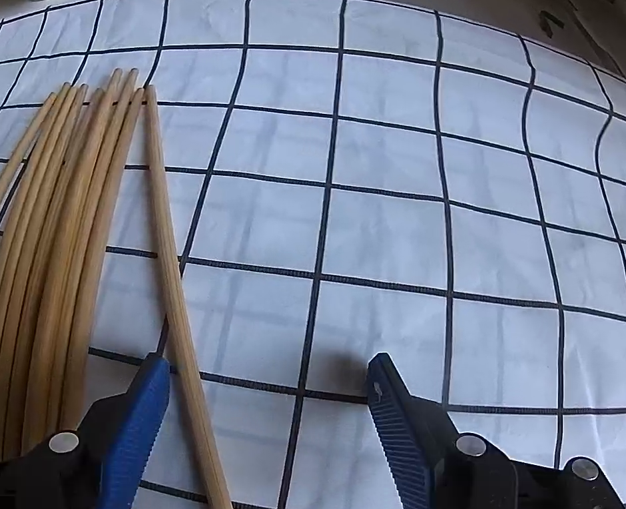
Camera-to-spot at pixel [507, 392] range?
About 12.4 centimeters.
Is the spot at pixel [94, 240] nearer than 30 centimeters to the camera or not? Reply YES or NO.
YES.
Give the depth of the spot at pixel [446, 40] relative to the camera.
17.0 centimeters from the camera.
